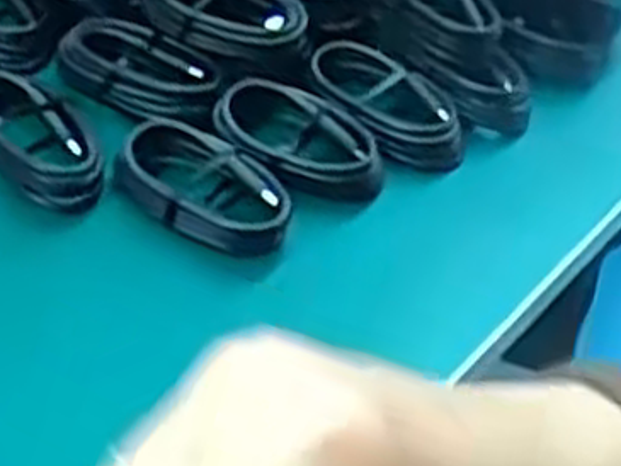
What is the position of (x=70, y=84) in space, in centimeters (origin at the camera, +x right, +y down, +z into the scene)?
(-9.9, -6.2, 52.5)

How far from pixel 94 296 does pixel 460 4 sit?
19.8 centimetres

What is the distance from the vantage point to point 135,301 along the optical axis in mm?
474

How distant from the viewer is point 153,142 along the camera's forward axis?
1.633 ft

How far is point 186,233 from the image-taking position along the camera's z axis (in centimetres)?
47.9

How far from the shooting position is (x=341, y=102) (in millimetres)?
513

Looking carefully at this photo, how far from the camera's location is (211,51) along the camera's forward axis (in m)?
0.524

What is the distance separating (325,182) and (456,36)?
90mm

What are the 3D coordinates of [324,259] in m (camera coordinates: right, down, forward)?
(0.005, 0.010, 0.504)

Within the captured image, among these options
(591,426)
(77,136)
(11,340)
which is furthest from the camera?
(77,136)

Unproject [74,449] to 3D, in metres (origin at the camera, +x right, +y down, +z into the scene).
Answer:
(-0.081, 0.074, 0.441)

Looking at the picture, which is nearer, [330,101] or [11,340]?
[11,340]

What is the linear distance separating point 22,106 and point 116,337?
10.9cm

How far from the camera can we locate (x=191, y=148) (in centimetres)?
49.2

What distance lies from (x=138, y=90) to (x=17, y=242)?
0.081m

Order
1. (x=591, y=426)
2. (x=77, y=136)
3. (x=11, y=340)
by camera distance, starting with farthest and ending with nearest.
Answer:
(x=77, y=136) > (x=11, y=340) > (x=591, y=426)

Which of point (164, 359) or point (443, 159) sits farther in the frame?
point (443, 159)

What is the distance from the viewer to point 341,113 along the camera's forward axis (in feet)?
1.671

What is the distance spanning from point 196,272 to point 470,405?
0.274 m

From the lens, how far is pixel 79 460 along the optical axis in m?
0.440

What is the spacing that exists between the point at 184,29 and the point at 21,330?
146mm

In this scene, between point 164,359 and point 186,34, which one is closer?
point 164,359

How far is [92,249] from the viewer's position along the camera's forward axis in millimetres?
477
